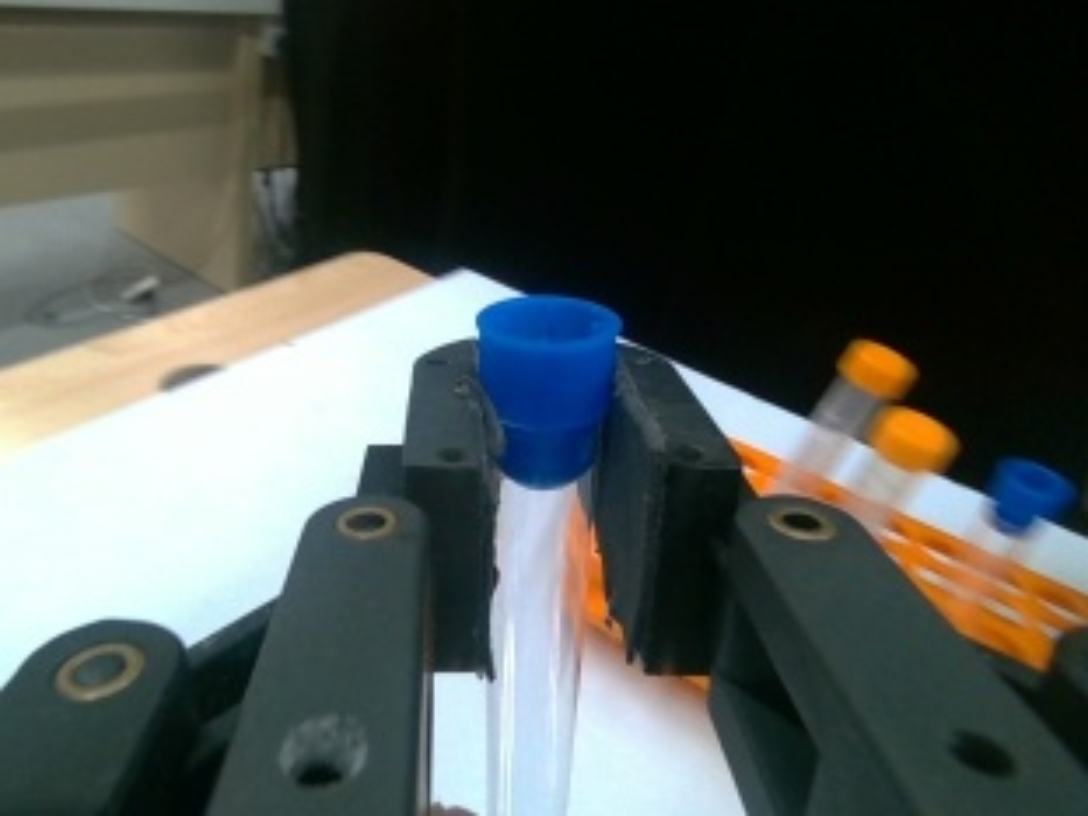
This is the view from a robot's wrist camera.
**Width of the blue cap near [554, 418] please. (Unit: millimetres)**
16 mm

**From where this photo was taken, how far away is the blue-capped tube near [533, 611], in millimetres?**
105 mm

